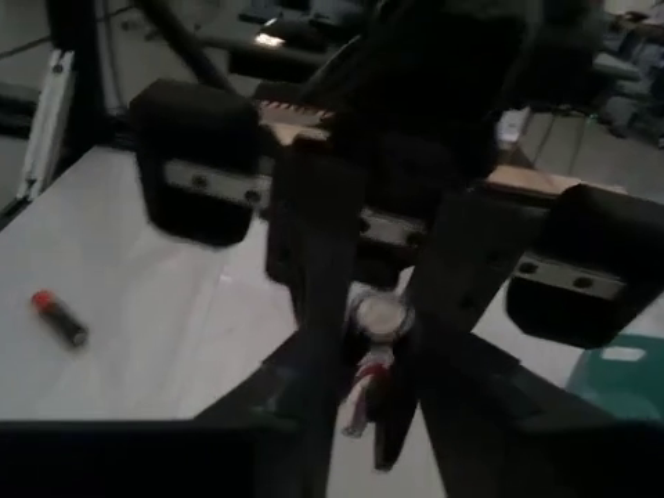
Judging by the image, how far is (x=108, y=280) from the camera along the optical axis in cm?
35.7

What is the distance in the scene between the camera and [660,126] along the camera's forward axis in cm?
380.4

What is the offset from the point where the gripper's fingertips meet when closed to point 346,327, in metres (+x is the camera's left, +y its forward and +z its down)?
(0.006, 0.001, 0.000)

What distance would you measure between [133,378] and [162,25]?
0.373 metres

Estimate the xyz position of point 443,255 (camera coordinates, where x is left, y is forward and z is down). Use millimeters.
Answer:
(-35, 144, 2)

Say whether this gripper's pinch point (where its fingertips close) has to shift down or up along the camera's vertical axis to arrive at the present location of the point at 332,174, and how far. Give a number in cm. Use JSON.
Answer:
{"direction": "up", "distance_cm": 4.2}

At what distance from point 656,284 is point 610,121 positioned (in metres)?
4.631

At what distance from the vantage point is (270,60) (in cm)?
79.2

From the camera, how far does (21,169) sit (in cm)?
46.1

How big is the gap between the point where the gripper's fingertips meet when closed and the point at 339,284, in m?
0.021

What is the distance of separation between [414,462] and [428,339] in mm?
227

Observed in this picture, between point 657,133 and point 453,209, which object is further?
point 657,133

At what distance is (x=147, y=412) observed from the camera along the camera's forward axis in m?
0.275

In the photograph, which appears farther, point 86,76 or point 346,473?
point 86,76

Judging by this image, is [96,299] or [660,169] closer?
[96,299]

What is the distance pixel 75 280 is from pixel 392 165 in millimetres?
301

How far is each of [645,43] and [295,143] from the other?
464.1cm

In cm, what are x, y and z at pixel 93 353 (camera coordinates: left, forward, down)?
(16.1, 30.2, 7.0)

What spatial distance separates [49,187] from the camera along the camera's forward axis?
1.436 ft

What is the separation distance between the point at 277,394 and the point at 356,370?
4.3 cm

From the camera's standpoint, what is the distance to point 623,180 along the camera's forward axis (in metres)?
2.899

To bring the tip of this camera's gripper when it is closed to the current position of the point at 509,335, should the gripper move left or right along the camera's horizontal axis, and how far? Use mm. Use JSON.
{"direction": "right", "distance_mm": 144}

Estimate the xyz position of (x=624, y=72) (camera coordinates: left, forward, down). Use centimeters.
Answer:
(-49.9, 77.0, -30.1)

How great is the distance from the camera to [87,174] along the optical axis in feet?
1.535

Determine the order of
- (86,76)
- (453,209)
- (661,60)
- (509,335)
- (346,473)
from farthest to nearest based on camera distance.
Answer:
(661,60), (86,76), (509,335), (346,473), (453,209)

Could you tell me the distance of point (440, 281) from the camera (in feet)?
0.485

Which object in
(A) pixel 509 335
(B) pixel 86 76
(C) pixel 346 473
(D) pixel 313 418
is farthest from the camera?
(B) pixel 86 76
